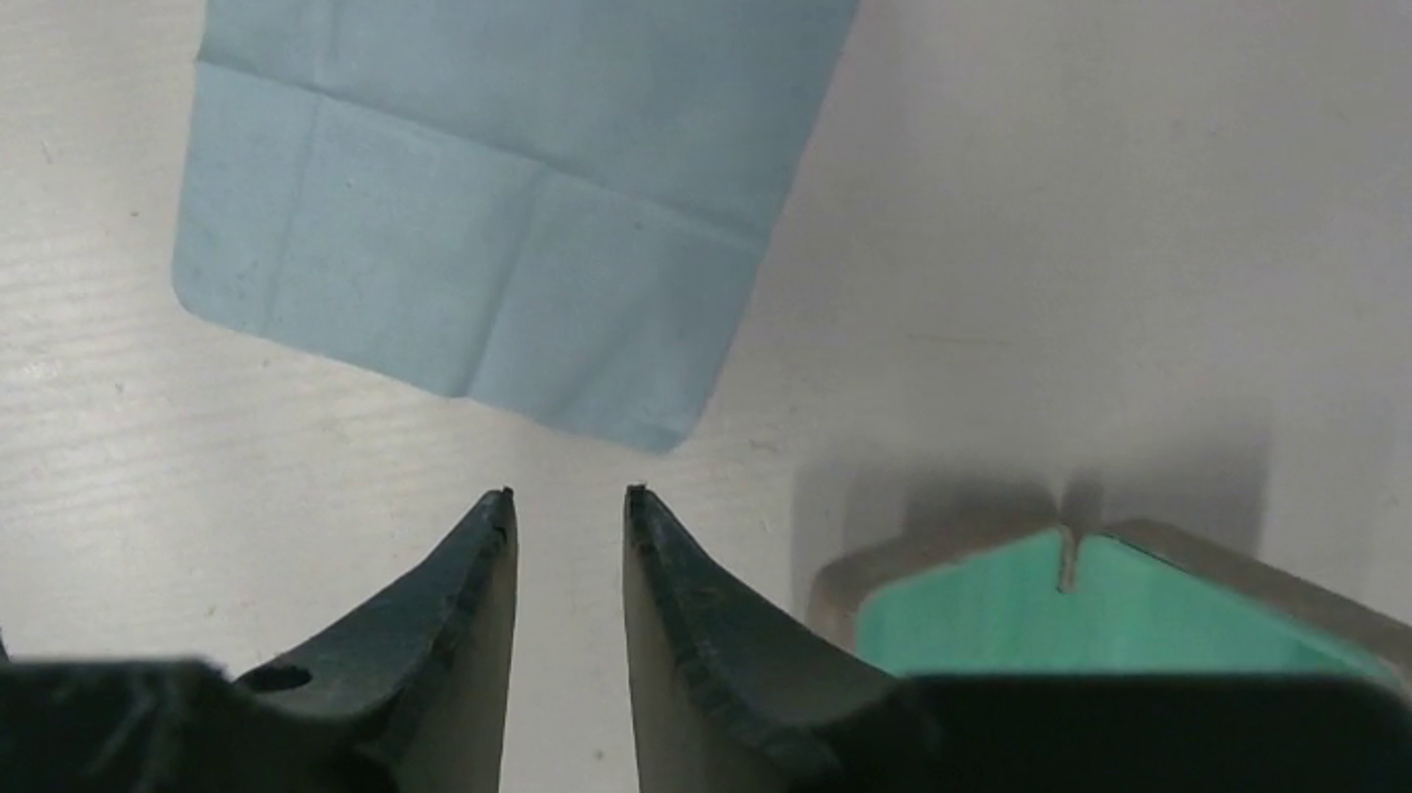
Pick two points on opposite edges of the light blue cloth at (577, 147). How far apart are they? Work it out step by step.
Actual size: about 14.0 cm
Edge pixels: (196, 90), (791, 179)
Size in the image = sqrt((791 - 196)^2 + (179 - 90)^2) = 602 px
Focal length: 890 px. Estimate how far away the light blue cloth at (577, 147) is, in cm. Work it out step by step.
Distance = focal length * actual size / size in the image = 890 * 14.0 / 602 = 20.7 cm
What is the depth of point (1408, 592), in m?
0.215
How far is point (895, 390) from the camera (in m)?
0.213
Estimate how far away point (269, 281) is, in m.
0.221
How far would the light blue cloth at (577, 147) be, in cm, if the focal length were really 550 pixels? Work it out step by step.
Distance = focal length * actual size / size in the image = 550 * 14.0 / 602 = 12.8 cm
